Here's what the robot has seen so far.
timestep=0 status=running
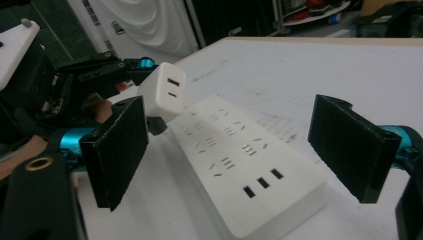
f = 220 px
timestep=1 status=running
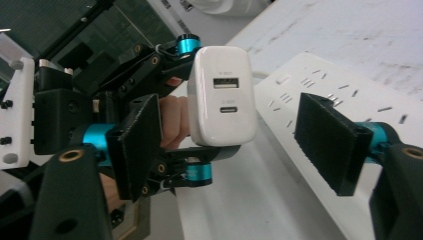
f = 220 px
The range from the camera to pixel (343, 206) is 0.121 m.
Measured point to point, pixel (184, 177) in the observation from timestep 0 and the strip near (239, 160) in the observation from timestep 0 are 0.081 m apart.
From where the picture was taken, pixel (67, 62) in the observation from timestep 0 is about 0.218 m away.
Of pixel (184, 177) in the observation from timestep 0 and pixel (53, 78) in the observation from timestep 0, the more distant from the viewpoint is pixel (184, 177) in the observation from timestep 0.
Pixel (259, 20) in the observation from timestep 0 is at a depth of 1.774 m.
